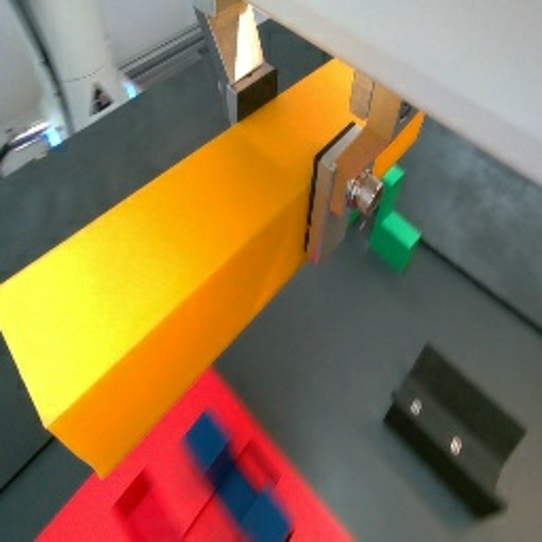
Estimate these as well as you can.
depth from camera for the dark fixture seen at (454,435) Approx. 38.3 cm
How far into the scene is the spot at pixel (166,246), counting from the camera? Approx. 11.2 cm
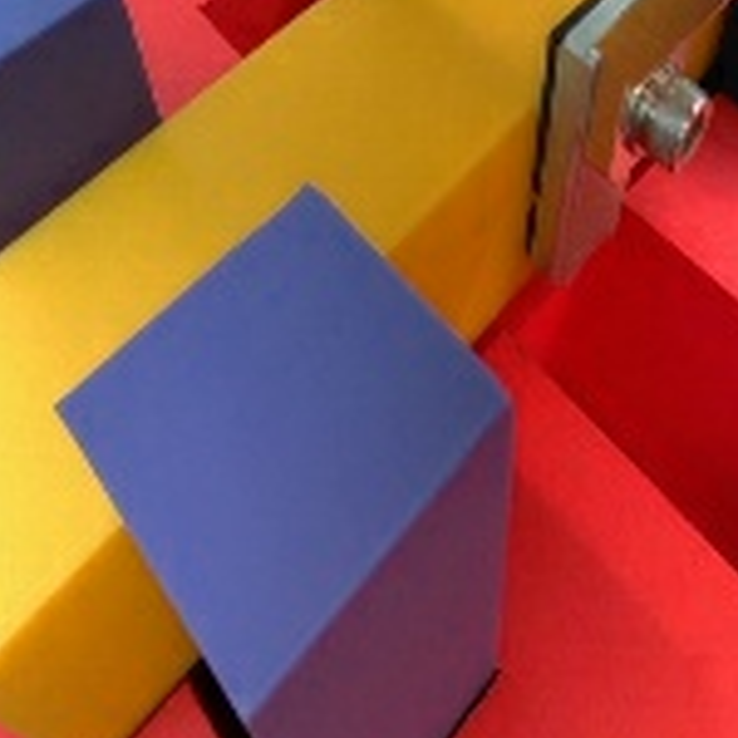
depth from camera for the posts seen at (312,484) Approx. 6.6 cm
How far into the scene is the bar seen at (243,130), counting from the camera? Approx. 11.1 cm
